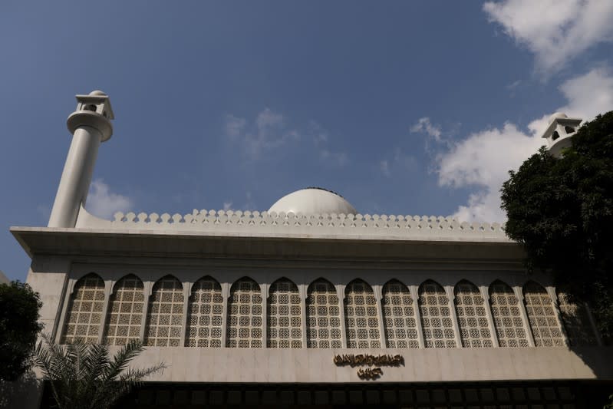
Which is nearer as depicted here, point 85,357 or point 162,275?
point 85,357

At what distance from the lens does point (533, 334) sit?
1312 cm

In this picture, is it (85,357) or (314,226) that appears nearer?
(85,357)

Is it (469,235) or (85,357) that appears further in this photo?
(469,235)

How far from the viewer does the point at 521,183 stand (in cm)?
1299

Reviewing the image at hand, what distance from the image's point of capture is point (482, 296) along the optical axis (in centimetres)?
1352

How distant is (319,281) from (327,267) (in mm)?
427

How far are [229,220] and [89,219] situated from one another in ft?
12.1

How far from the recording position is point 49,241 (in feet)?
41.7

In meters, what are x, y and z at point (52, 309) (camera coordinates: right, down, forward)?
(-6.03, 2.50, 12.07)

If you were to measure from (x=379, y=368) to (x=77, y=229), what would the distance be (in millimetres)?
8120

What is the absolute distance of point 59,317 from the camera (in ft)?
39.7

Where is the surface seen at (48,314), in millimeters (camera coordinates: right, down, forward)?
(-6086, 2608, 11992)

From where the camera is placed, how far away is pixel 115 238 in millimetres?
12812

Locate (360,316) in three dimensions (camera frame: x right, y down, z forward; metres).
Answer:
(1.36, 2.84, 12.88)

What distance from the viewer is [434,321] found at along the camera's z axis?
13.1 meters

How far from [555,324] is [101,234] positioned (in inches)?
469

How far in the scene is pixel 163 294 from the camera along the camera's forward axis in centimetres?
1272

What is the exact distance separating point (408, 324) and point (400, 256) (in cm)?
180

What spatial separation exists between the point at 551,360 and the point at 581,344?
127 cm

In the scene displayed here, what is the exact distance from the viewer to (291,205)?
61.4 ft
